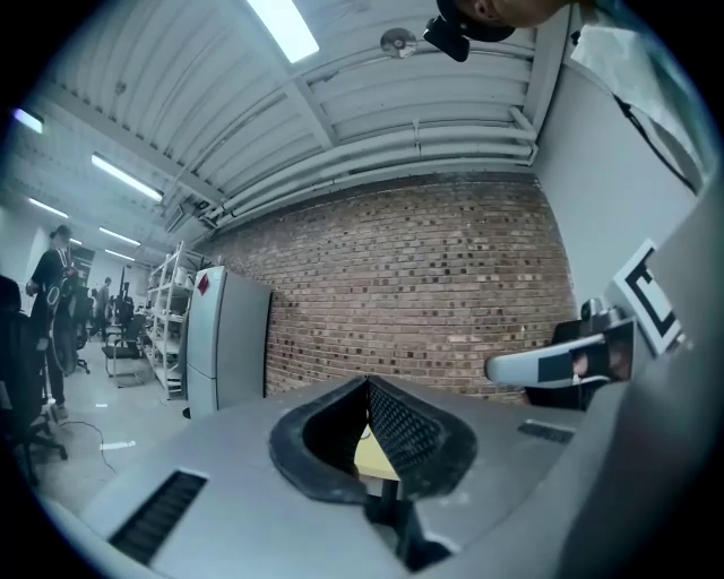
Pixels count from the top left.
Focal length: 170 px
* **distance from camera to point <396, 327>:** 1.19 m.
* **point <448, 291> camera depth:** 1.13 m.
* **distance between point <398, 256> and point <336, 199>:** 0.95 m.
* **viewer distance to point <336, 199>:** 1.65 m.
* **point <378, 267> depth:** 1.33 m.
